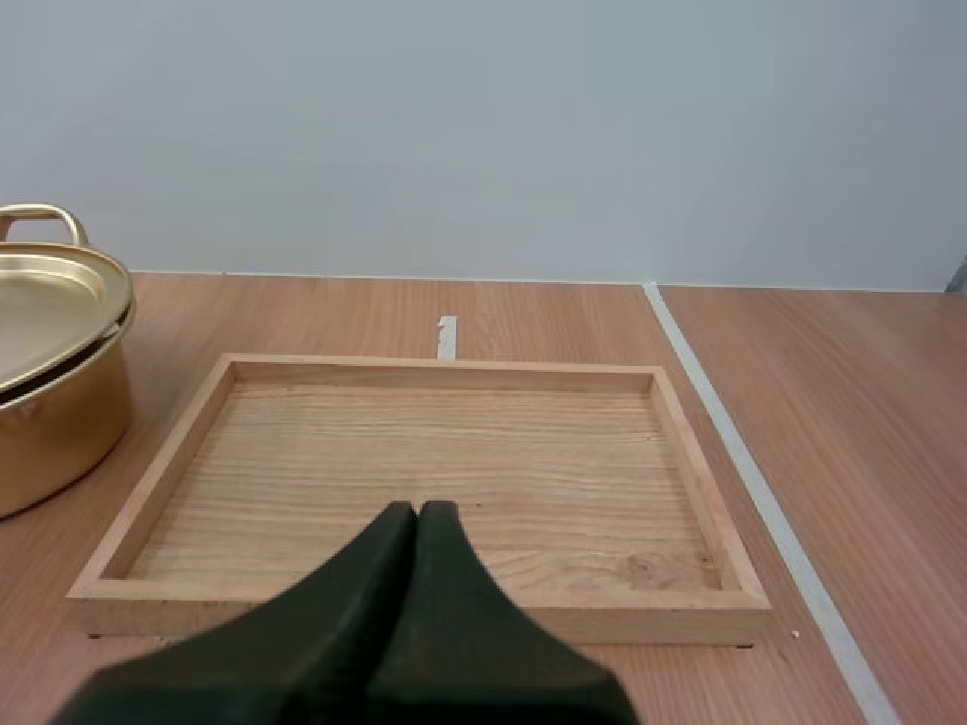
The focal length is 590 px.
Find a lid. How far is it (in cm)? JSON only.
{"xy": [65, 293], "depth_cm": 30.1}
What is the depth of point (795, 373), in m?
0.389
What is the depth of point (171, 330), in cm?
40.3
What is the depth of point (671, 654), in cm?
22.8
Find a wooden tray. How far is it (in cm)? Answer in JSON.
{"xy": [571, 467], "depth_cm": 29.9}
